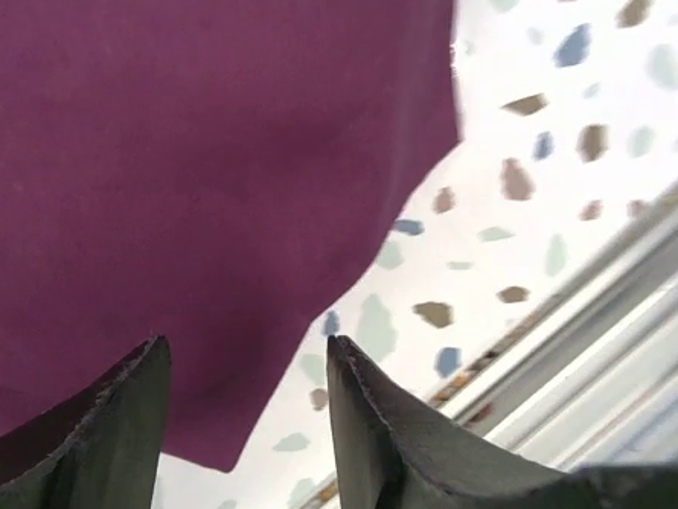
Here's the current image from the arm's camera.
### How far do I need to slide sideways to line up with the fabric at (101, 113)? Measure in mm. A rough figure will do. Answer in JSON. Positive means right.
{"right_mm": -40}

### What forward advance puts the fingertips level with the fabric at (101, 113)? Measure in mm. A rough figure will do. Answer in JSON.
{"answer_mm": 53}

